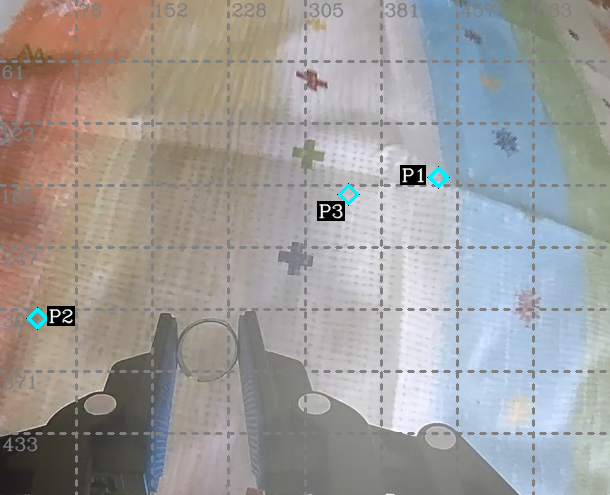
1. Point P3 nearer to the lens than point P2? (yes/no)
No
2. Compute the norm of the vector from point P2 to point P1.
About 217mm
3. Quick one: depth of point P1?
About 219mm
